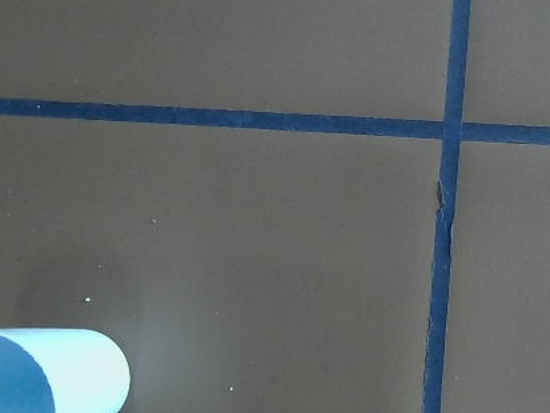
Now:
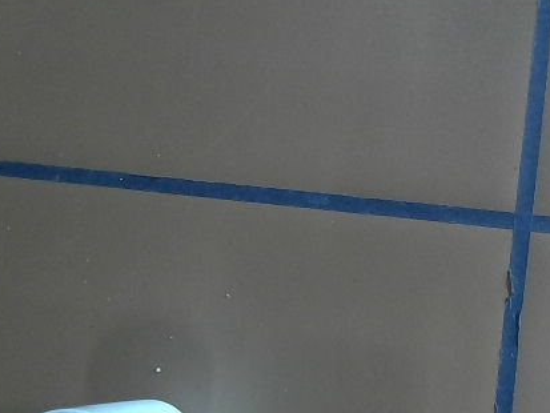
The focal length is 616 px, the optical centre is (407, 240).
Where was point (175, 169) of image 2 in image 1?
[92, 93]
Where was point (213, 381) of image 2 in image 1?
[144, 308]
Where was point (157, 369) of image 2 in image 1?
[87, 299]
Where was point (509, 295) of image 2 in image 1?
[440, 206]
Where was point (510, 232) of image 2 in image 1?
[439, 141]
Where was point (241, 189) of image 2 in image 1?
[161, 111]
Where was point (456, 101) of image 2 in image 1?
[378, 8]
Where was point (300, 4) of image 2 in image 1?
out of view
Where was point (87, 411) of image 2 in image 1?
[1, 331]
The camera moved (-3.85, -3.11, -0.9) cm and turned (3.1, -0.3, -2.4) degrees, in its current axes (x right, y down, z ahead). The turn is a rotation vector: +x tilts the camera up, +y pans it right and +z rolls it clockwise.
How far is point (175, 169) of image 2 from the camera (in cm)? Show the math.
Match in image 1: (92, 93)
Lens distortion: small
Without the rotation = (92, 93) rotated by (-3.1, 0.3, 2.4) degrees = (105, 115)
Parallax in x = 105 − 175 = -70 px
Pixels from centre = 105 − 407 = -302 px
Depth = (focal length × move right − pixels from centre × move ahead) ÷ parallax = (616 × (-3.85) − (-302) × (-0.9)) ÷ (-70) = (-2371.6 − 271.8) ÷ (-70) = -2643.4 ÷ (-70) = 37.8 cm
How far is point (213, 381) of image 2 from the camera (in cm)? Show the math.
Match in image 1: (144, 308)
Lens distortion: small
Without the rotation = (144, 308) rotated by (-3.1, 0.3, 2.4) degrees = (143, 331)
Parallax in x = 143 − 213 = -70 px
Pixels from centre = 143 − 407 = -264 px
Depth = (focal length × move right − pixels from centre × move ahead) ÷ parallax = (616 × (-3.85) − (-264) × (-0.9)) ÷ (-70) = (-2371.6 − 237.6) ÷ (-70) = -2609.2 ÷ (-70) = 37.3 cm
